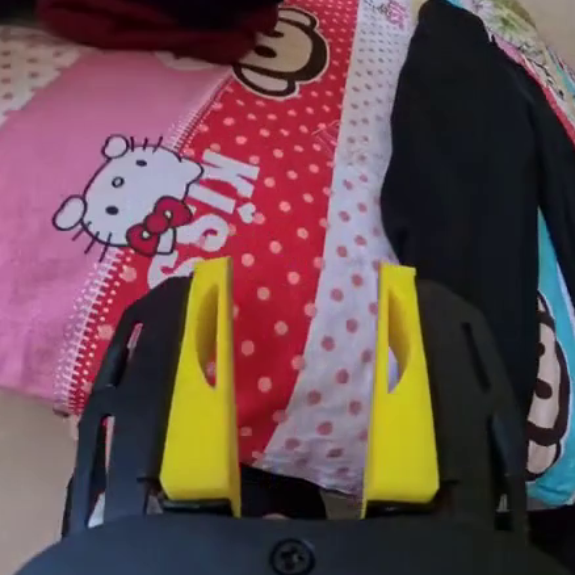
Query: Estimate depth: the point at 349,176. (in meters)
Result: I'd estimate 0.350m.
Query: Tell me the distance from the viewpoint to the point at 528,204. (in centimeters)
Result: Maybe 48.1cm.
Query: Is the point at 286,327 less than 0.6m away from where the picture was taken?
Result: Yes
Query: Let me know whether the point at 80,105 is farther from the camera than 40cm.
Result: No
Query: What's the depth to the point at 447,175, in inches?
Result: The camera is 16.5in from the point at 447,175.
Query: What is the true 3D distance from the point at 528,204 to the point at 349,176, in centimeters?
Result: Estimated: 33.2cm.
